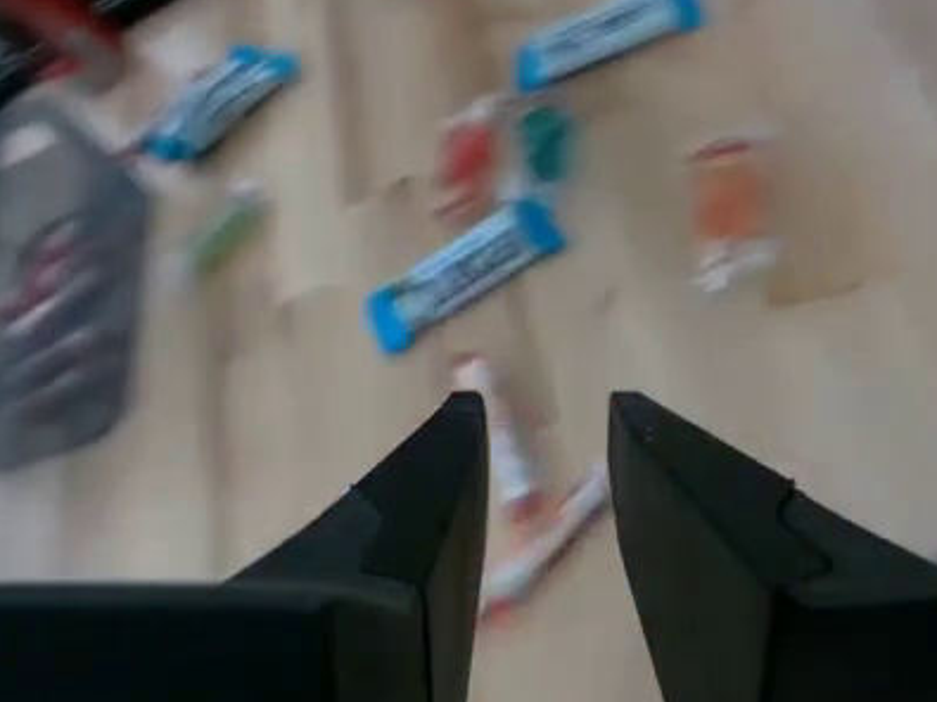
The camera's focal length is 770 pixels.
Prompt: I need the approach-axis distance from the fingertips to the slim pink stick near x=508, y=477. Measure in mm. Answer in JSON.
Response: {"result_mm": 152}

